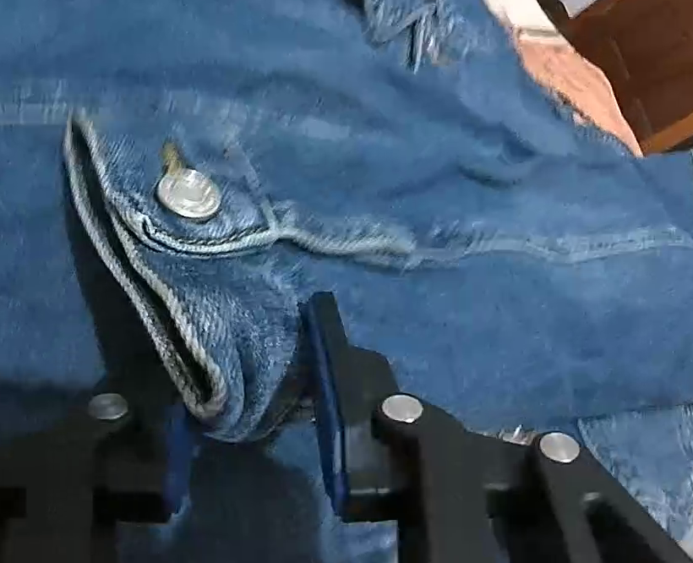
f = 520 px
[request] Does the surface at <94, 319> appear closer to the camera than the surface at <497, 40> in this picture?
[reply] yes
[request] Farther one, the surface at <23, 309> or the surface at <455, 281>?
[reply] the surface at <455, 281>
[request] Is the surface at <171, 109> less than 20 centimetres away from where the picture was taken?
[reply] yes
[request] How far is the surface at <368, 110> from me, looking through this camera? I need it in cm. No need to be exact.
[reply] 21 centimetres
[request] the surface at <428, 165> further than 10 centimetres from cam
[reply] yes
